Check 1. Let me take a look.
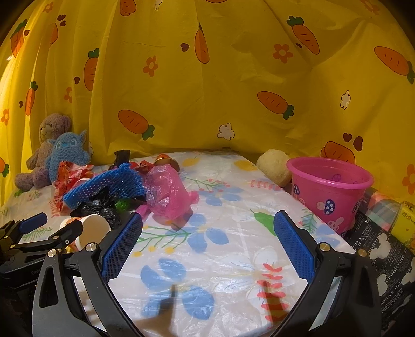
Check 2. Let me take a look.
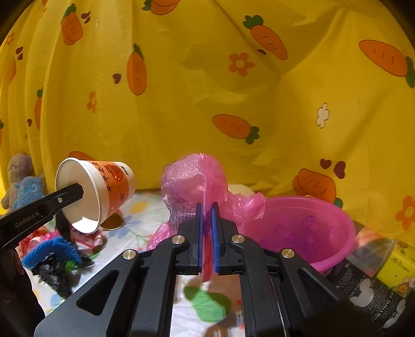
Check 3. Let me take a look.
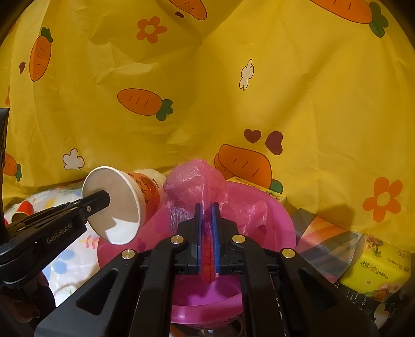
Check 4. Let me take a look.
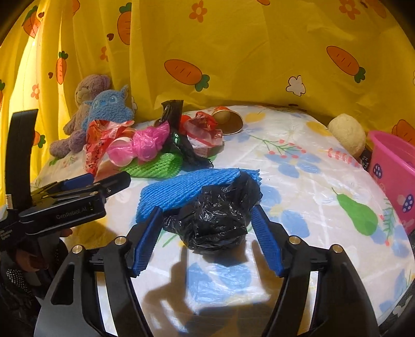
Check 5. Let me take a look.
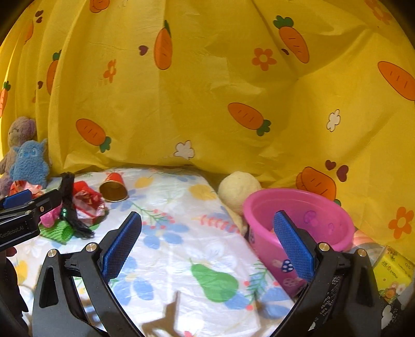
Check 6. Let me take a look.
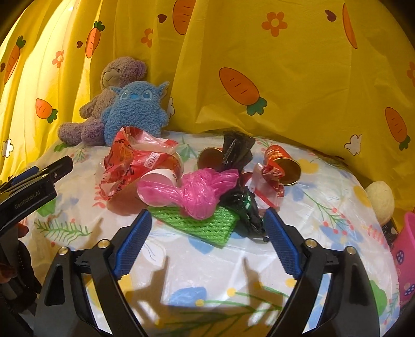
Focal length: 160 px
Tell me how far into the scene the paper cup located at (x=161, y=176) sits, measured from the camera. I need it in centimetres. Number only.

19.2

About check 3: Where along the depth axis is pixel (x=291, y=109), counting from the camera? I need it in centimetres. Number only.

24.6

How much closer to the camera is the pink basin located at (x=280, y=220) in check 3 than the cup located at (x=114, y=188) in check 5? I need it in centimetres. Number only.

21.0

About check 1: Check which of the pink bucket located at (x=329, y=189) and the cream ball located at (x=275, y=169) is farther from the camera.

cream ball

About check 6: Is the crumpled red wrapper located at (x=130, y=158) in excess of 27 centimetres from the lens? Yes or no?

No.

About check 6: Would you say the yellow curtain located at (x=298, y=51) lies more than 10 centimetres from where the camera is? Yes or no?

Yes.

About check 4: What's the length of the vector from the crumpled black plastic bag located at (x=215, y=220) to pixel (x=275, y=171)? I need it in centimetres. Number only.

16.2

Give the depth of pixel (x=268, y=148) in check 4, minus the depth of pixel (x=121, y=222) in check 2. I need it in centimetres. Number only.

-8.7

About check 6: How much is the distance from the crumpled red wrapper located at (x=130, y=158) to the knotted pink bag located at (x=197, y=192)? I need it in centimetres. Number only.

9.5

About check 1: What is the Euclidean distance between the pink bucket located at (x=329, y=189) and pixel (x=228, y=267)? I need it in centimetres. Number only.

22.3

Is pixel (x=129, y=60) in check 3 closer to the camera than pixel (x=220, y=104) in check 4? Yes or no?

Yes.

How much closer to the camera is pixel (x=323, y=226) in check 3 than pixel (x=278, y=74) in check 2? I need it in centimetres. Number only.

22.0

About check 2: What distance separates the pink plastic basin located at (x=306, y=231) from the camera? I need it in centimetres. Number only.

32.1

